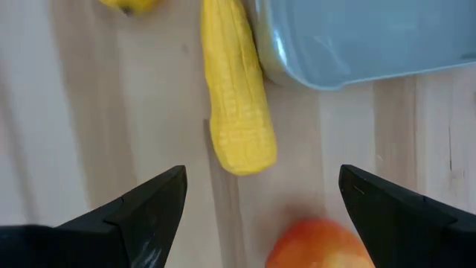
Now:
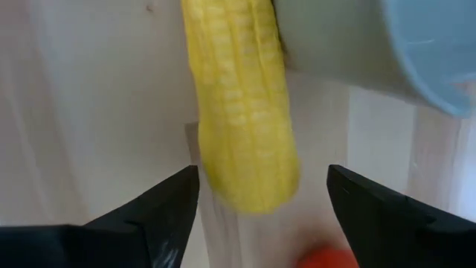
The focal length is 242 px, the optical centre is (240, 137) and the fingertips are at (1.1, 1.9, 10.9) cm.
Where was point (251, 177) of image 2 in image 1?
[240, 145]
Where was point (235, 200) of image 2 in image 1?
[231, 164]
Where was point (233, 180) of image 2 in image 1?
[229, 149]
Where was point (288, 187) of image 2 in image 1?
[267, 156]
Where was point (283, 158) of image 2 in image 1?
[263, 136]
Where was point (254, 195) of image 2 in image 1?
[243, 160]
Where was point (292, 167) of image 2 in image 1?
[270, 143]
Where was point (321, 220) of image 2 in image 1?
[305, 196]
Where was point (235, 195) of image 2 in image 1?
[230, 157]
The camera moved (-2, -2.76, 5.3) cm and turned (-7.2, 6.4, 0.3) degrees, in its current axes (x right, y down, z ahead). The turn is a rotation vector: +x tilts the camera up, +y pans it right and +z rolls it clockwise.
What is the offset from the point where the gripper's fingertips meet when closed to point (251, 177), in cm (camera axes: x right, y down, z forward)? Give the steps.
Same point in image 1: (240, 145)
Lens distortion: small
With the camera's turn undone = (240, 145) rotated by (7.2, -6.4, -0.3) degrees = (213, 115)
Disparity in y = 115 − 177 = -62 px
Pixels from centre = 115 − 137 = -22 px
Depth = (focal length × move down − pixels from centre × move ahead) / disparity = (242 × (-2.76) − (-22) × 5.3) / (-62) = (-667.92 − (-116.6)) / (-62) = -551.32 / (-62) = 8.9 cm
Right of the camera = (x − centre x) × depth / focal length = (251 − 240) × 8.9 / 242 = 0.4 cm
Down from the camera = (y − centre y) × depth / focal length = (177 − 137) × 8.9 / 242 = 1.5 cm
Offset = (right, down, depth) − fingertips = (0.4, 1.5, 8.9) − (1.1, 1.9, 10.9) = (-0.7, -0.4, -2.0) cm
Between the fingers? maybe
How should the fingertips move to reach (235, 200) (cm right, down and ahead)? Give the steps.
Same point in image 1: (231, 164)
Lens distortion: small
With the camera's turn undone = (231, 164) rotated by (7.2, -6.4, -0.3) degrees = (204, 134)
Disparity in y = 134 − 200 = -66 px
Pixels from centre = 134 − 137 = -3 px
Depth = (focal length × move down − pixels from centre × move ahead) / disparity = (242 × (-2.76) − (-3) × 5.3) / (-66) = (-667.92 − (-15.9)) / (-66) = -652.02 / (-66) = 9.9 cm
Right of the camera = (x − centre x) × depth / focal length = (235 − 240) × 9.9 / 242 = -0.2 cm
Down from the camera = (y − centre y) × depth / focal length = (200 − 137) × 9.9 / 242 = 2.6 cm
Offset = (right, down, depth) − fingertips = (-0.2, 2.6, 9.9) − (1.1, 1.9, 10.9) = (-1.3, 0.7, -1.0) cm
Between the fingers? yes
